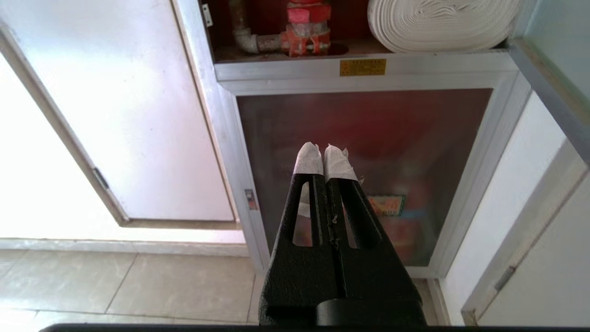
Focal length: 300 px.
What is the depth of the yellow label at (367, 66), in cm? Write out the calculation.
True size ≈ 9.2 cm
Edges: (340, 68), (385, 66)
Apparent size = sqrt((385 - 340)^2 + (68 - 66)^2) = 45 px
Depth = focal length * true size / apparent size = 300 * 9.2 / 45 = 61.3 cm
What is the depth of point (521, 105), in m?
0.622
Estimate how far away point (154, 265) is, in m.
1.392
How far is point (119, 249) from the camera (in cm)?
144.6
